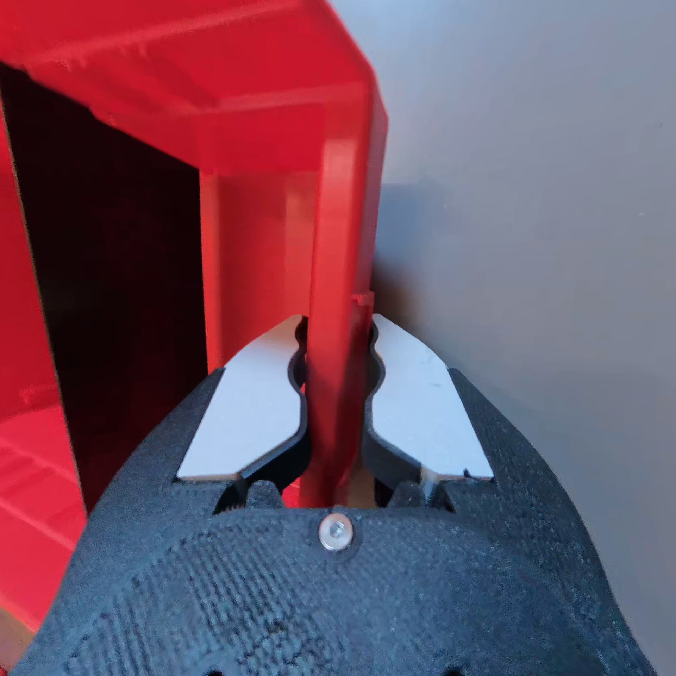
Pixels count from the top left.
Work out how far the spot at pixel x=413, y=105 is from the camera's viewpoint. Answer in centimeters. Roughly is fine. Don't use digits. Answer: twelve centimetres
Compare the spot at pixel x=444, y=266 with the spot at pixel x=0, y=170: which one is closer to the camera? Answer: the spot at pixel x=444, y=266
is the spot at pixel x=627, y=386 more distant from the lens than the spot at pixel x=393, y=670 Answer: yes
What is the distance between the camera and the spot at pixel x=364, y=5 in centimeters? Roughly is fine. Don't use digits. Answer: twelve centimetres
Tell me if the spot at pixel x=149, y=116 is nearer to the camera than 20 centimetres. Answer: yes
